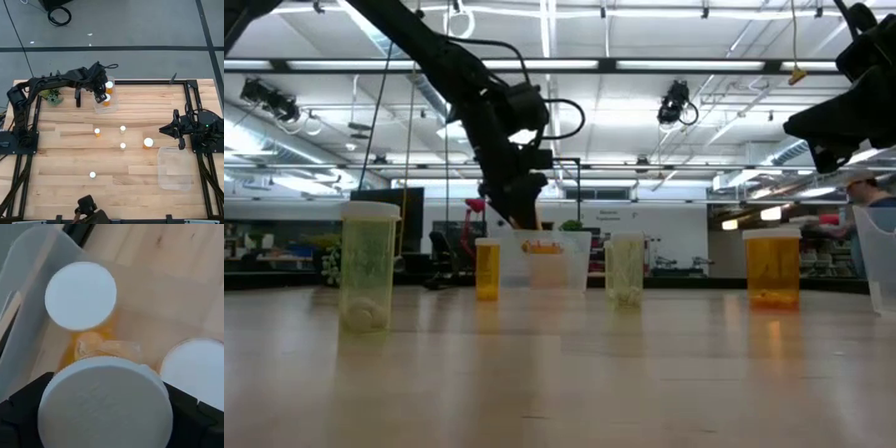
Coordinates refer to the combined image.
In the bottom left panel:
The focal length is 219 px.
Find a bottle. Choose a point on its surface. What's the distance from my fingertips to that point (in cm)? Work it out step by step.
Where the fingertips would meet: pixel (100, 385), depth ≈ 11.0 cm
Bottle: pixel (104, 416), depth ≈ 6.8 cm
Forward = object depth - fingertip depth = 6.8 - 11.0 = -4.2 cm
Right of the fingertips ≈ -0.2 cm
Down from the fingertips ≈ 0.3 cm
Distance = sqrt(forward^2 + right^2 + down^2) = sqrt((-4.2)^2 + (-0.2)^2 + 0.3^2) = 4.2 cm
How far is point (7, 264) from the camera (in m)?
0.131
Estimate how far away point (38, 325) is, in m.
0.202
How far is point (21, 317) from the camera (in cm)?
16.4
